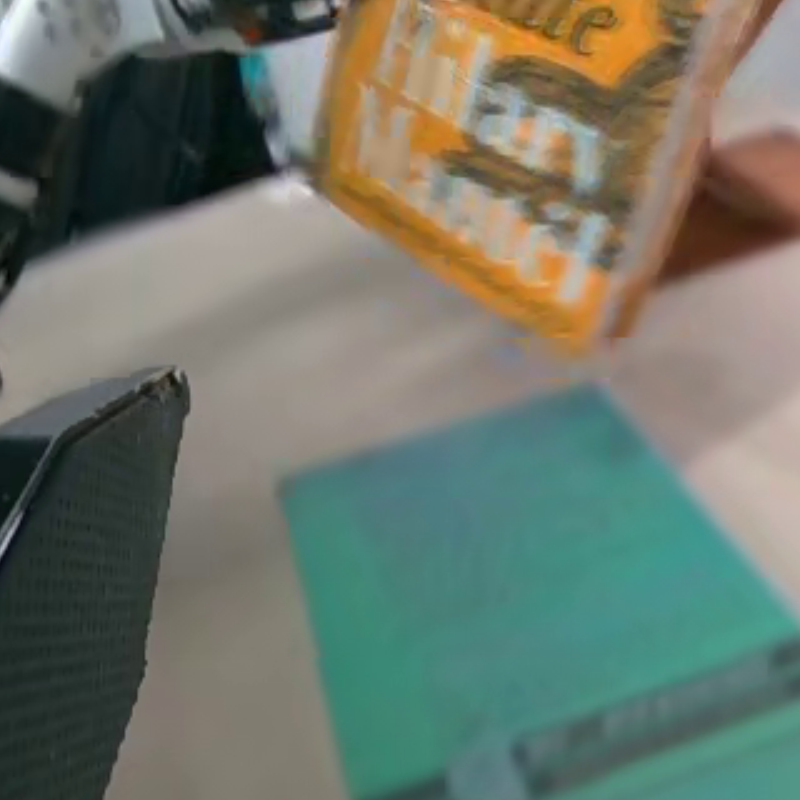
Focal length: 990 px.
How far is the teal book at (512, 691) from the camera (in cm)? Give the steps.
Physical span ~ 16.1 cm
Edges: (337, 746), (786, 607)
Apparent span = sqrt((786 - 337)**2 + (746 - 607)**2) = 470 px
Depth = focal length * physical span / apparent span = 990 * 16.1 / 470 = 33.9 cm
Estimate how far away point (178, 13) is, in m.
0.457
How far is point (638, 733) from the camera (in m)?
0.310
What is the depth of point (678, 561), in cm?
36.8
